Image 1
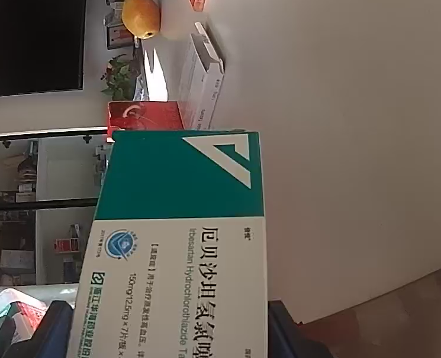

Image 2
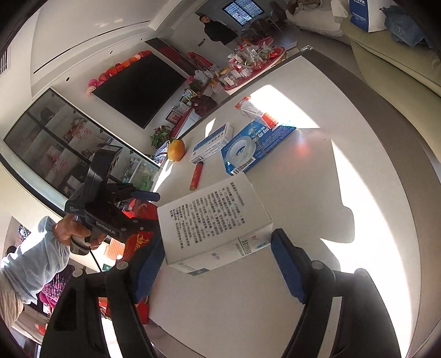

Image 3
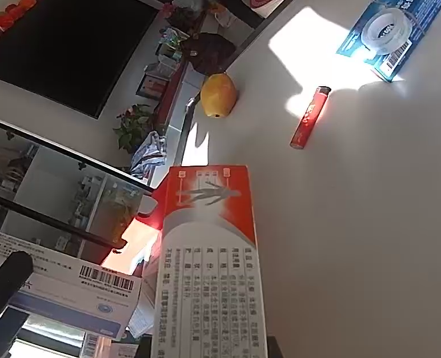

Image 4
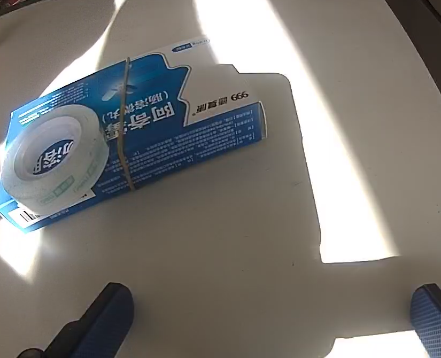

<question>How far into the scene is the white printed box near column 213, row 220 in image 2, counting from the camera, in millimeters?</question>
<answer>Approximately 102 mm.</answer>
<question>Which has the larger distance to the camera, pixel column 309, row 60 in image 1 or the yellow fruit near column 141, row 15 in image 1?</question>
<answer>The yellow fruit near column 141, row 15 in image 1 is the farther one.</answer>
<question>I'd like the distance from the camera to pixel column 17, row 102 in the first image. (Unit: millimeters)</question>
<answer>It's about 2167 mm away.</answer>
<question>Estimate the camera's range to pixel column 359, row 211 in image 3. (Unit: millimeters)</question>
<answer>Approximately 258 mm.</answer>
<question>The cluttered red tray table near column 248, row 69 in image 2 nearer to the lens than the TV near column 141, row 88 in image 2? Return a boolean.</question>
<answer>true</answer>
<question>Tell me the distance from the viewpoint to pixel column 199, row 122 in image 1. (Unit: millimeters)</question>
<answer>Its depth is about 363 mm.</answer>
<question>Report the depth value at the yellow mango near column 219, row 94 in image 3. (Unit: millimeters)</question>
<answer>Maybe 565 mm.</answer>
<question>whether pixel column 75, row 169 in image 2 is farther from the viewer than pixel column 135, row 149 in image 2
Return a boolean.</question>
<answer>false</answer>
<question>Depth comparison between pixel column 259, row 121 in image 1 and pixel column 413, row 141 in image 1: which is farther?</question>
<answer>The farther one is pixel column 259, row 121 in image 1.</answer>
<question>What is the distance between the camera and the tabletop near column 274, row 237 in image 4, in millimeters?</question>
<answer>The tabletop near column 274, row 237 in image 4 sits about 125 mm away.</answer>
